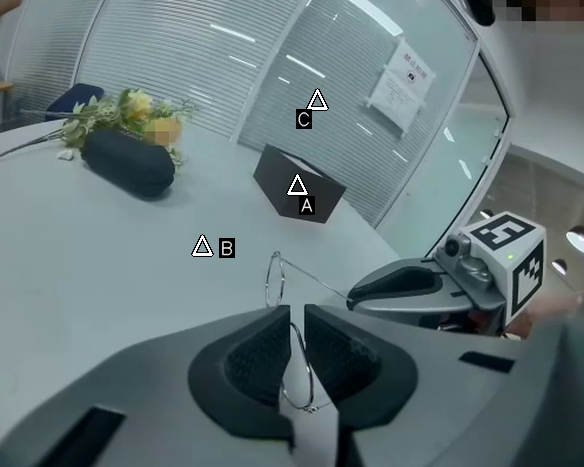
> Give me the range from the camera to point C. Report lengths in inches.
roughly 29.1 in
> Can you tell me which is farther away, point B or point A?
point A
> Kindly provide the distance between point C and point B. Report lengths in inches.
roughly 35.7 in
